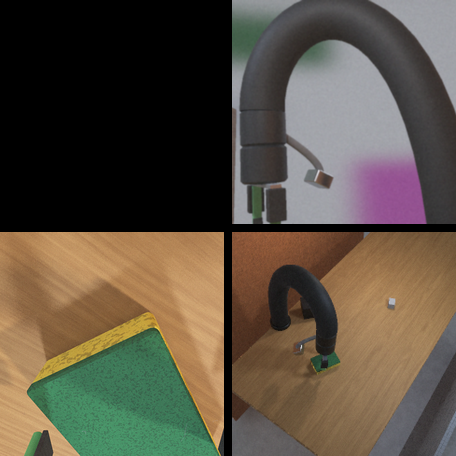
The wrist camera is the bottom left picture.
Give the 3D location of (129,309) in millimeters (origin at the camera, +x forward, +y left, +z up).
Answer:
(114, -9, 18)

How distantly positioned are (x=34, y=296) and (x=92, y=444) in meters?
0.083

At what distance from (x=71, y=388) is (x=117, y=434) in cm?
3.5

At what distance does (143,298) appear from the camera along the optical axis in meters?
0.111

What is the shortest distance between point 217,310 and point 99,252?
66 millimetres

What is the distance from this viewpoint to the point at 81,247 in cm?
10.3

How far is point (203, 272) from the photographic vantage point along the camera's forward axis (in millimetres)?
104

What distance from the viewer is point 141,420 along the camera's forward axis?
107 millimetres

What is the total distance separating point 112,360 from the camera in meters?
0.094

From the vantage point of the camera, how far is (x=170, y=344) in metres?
0.121

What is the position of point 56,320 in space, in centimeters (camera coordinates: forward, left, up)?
(12.0, 3.0, 1.2)

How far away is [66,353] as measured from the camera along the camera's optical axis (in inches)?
4.83

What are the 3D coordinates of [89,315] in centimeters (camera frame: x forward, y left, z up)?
(11.7, 1.2, 1.5)

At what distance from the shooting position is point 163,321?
0.116 m

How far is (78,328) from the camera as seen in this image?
0.120 metres
